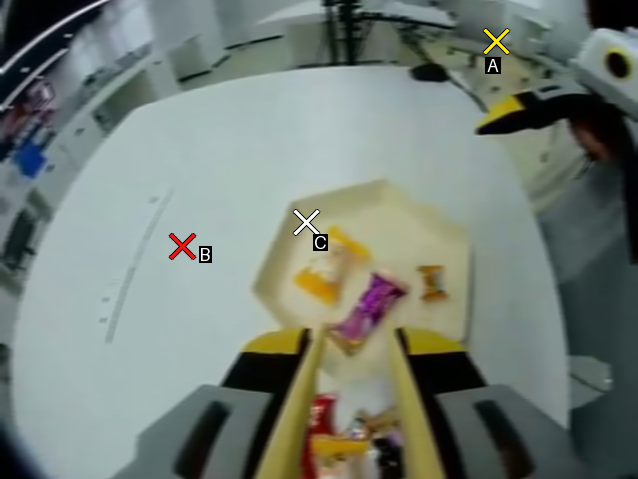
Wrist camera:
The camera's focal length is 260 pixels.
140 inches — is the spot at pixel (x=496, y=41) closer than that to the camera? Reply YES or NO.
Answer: YES.
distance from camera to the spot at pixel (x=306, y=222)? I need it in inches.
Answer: 11.9 inches.
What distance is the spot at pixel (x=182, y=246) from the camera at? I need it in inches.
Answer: 13.0 inches.
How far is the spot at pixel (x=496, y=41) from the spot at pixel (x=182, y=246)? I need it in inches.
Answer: 114.2 inches.
